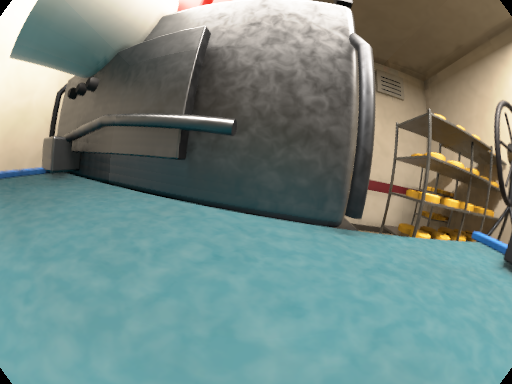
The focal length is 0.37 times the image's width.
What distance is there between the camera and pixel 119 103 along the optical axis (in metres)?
0.661

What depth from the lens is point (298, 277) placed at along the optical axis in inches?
11.36

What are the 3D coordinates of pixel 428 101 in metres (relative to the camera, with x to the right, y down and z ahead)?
(4.233, -2.221, 2.799)

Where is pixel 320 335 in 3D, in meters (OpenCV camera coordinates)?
(0.074, 0.164, 0.161)

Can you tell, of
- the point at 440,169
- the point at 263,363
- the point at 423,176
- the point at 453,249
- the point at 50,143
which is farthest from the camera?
the point at 423,176

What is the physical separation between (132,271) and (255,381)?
22.6 cm

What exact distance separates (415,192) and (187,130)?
2.152 m

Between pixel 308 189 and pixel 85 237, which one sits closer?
pixel 85 237

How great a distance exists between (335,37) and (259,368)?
3.199 ft

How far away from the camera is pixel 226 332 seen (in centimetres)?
16.0

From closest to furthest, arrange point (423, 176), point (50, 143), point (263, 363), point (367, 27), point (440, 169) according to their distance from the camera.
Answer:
point (263, 363)
point (50, 143)
point (440, 169)
point (367, 27)
point (423, 176)

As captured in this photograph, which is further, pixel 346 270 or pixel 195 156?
pixel 195 156

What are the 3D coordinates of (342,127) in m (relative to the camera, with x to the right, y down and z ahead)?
(0.314, -0.234, 0.603)

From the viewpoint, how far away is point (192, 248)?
0.341 metres

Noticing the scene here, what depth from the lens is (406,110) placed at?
121.50 inches

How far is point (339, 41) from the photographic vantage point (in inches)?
21.51

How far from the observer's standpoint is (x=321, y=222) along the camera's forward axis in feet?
2.186

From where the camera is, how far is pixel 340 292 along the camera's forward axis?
24.6cm

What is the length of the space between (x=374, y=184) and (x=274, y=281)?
406.8 centimetres

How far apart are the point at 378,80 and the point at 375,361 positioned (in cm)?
478.1

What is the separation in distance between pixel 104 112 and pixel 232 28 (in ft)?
2.493

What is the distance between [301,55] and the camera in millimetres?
588

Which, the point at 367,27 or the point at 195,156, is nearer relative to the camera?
the point at 195,156
